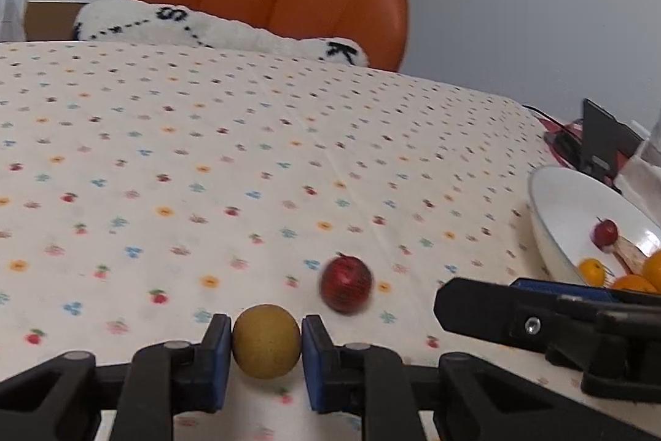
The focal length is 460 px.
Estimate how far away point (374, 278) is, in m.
0.230
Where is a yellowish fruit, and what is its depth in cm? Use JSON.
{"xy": [592, 266], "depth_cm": 24.2}
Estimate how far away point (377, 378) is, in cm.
8.8
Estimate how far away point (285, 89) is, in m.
0.394
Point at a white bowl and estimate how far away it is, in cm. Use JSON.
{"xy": [568, 202], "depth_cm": 31.6}
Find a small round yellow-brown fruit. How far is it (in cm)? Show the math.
Pixel: (265, 332)
Endpoints: (266, 304), (266, 378)
Apparent size = 378 − 304 = 74 px
Real size ≈ 2.5 cm
Depth = focal length × real size ÷ apparent size = 460 × 2.5 ÷ 74 = 15.5 cm
